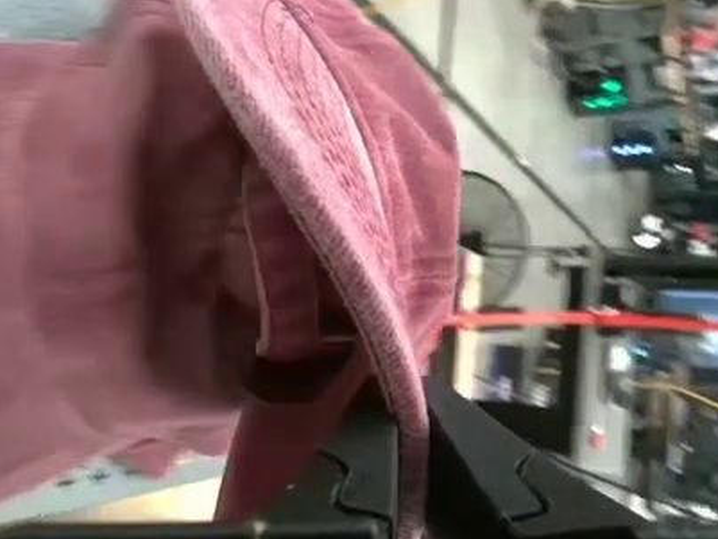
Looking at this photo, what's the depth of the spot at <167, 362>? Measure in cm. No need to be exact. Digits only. 15
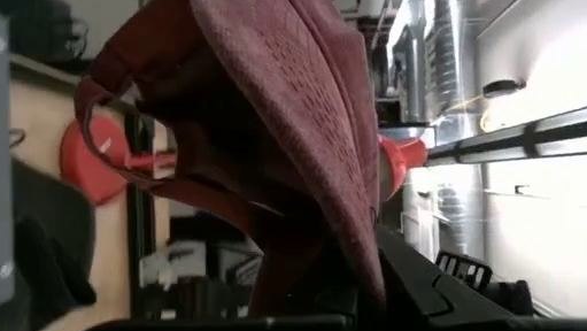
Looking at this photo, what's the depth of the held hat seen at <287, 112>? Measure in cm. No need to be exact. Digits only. 9
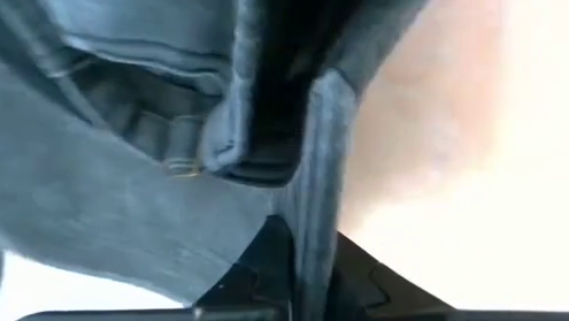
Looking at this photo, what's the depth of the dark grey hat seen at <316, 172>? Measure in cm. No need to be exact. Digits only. 7
